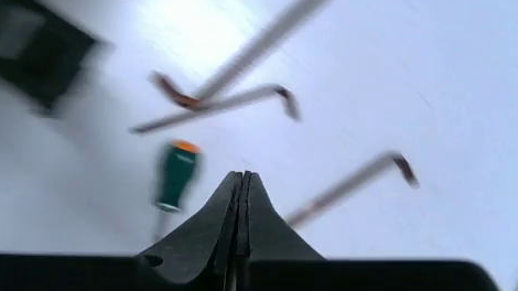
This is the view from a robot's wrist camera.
1. Does the TCP fall short of the green-handled screwdriver near x=181, y=154 after 8.9 inches along its heading? Yes or no?
no
2. With respect to the gripper, is the green-handled screwdriver near x=181, y=154 located on the left or on the right?
left
